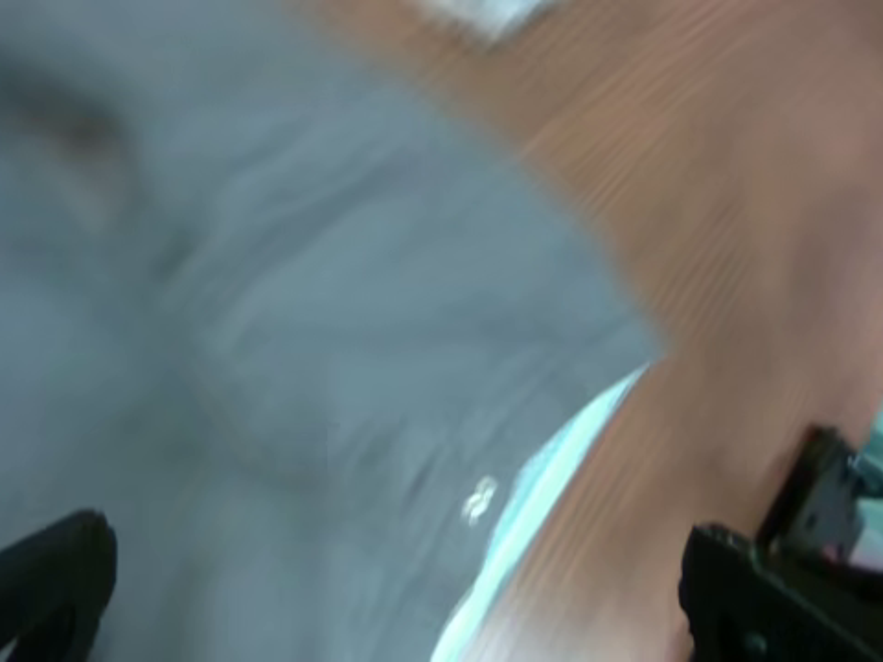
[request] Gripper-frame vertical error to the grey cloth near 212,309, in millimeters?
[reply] Down 72 millimeters.
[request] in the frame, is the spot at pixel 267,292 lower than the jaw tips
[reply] No.
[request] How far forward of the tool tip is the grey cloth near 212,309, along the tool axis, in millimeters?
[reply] Around 255 millimeters.
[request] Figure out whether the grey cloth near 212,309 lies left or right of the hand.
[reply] Left.
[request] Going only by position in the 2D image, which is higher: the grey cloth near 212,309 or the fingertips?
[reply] The grey cloth near 212,309.
